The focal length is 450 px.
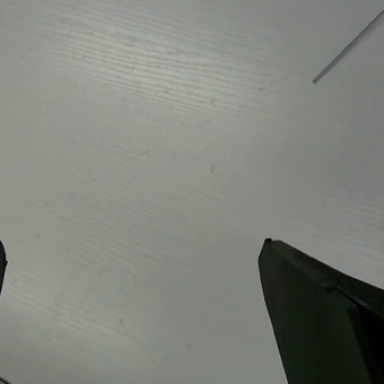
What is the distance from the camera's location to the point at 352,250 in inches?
12.31

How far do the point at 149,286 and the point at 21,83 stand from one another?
0.666 feet

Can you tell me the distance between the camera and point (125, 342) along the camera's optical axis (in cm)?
33.2

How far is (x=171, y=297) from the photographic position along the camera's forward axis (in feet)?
1.082

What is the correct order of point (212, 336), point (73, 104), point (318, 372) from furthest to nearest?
point (73, 104), point (212, 336), point (318, 372)

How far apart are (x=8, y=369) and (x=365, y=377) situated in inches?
13.24

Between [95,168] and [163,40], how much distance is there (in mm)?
114

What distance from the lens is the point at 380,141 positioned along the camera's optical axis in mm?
316

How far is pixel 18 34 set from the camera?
0.371 m

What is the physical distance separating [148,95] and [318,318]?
0.269m

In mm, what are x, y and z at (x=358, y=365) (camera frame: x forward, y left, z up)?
(88, -31, -32)

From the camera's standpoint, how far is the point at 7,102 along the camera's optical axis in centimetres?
36.7

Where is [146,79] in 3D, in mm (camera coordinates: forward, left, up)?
(348, 36, 88)

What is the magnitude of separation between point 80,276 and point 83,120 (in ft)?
0.410

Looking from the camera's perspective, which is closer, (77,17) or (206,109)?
(206,109)

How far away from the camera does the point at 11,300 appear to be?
35.1cm

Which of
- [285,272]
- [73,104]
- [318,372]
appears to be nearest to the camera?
[318,372]

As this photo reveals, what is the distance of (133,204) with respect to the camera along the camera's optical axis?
0.340 m

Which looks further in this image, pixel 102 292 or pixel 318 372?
pixel 102 292

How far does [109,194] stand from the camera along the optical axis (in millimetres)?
344

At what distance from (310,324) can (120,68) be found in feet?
0.944

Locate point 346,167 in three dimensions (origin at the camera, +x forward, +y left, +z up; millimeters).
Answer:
(318, -103, 17)

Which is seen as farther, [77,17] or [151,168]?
[77,17]
